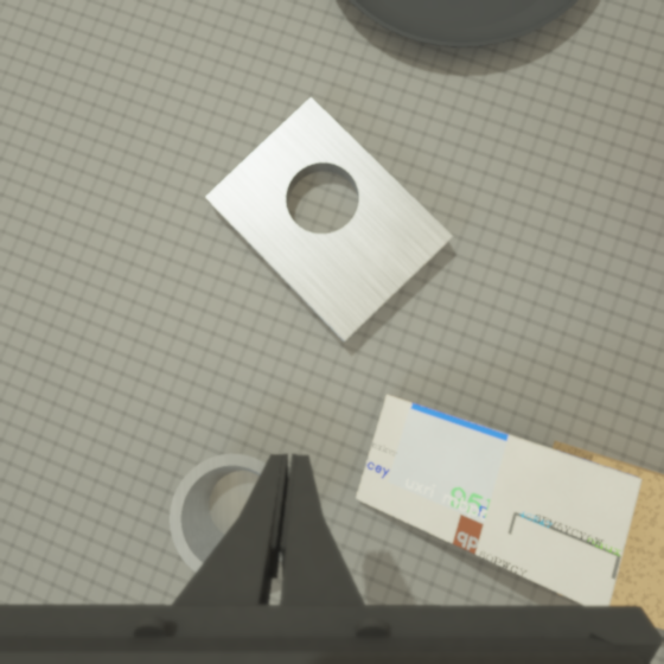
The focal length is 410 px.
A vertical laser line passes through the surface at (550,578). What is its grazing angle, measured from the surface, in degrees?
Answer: Roughly 68 degrees.
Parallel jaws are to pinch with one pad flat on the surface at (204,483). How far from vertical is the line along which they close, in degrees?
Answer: Roughly 67 degrees.
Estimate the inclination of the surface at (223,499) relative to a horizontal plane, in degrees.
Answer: Roughly 0 degrees.
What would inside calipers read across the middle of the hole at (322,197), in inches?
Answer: Roughly 1.3 in.
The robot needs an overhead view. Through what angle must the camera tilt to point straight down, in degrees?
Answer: Roughly 5 degrees.
